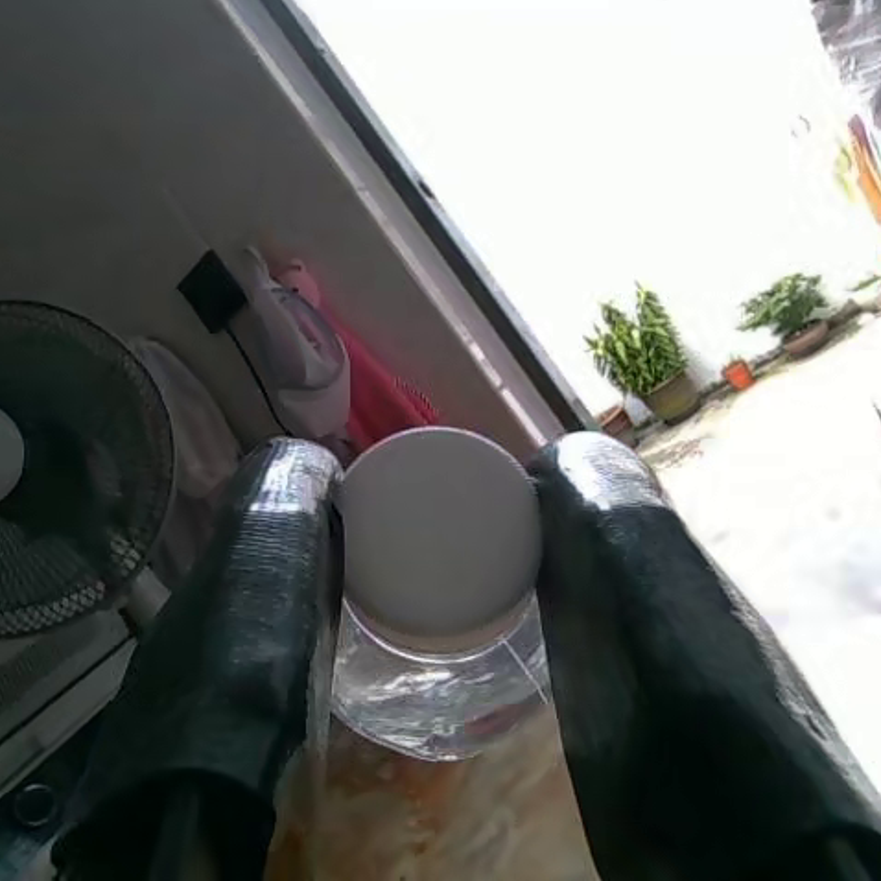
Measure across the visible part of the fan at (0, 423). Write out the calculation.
Physical size ≈ 34.6 cm
Opposite edges: (0, 303), (0, 636)
Apparent size = 636 - 303 = 333 px
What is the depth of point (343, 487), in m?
0.097
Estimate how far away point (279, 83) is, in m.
0.896
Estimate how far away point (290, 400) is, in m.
0.919
